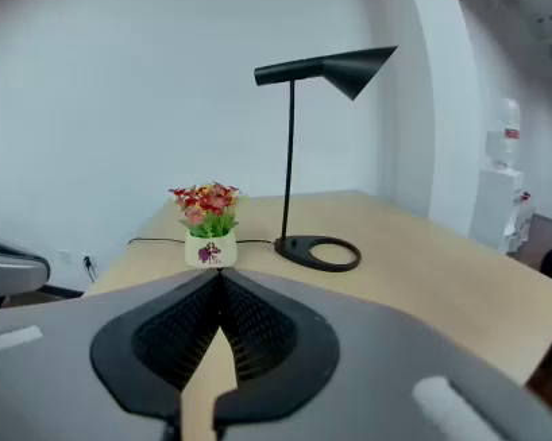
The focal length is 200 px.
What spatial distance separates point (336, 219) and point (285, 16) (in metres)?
0.952

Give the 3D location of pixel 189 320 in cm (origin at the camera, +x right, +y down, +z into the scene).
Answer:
(-3.3, 4.3, 7.8)

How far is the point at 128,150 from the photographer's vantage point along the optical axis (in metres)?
0.736

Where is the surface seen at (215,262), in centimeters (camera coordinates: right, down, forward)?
(-12.6, 9.3, 43.1)

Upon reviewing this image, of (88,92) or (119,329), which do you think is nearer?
(119,329)

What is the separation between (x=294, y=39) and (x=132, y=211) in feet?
3.842

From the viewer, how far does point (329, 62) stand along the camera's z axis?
1.095ft

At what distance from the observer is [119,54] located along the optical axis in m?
0.547

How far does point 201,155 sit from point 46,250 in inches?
47.27

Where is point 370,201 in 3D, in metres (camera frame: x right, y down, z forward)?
(0.415, -0.069, 0.902)

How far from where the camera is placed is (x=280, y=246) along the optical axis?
526 mm

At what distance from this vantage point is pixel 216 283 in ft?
0.334

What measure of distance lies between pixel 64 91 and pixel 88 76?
0.564 feet

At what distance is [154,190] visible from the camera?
83.9 centimetres

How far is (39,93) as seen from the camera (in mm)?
464

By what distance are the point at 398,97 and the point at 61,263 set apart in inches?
88.17

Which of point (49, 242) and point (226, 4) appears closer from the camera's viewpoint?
point (226, 4)

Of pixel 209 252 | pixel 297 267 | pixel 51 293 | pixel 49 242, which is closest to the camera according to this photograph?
pixel 209 252

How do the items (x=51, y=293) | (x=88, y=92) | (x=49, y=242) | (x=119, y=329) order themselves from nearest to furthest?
(x=119, y=329) < (x=88, y=92) < (x=49, y=242) < (x=51, y=293)

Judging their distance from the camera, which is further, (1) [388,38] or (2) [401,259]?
(1) [388,38]

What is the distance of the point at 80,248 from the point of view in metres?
0.848

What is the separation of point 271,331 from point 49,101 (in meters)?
1.361

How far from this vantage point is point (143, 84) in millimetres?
642
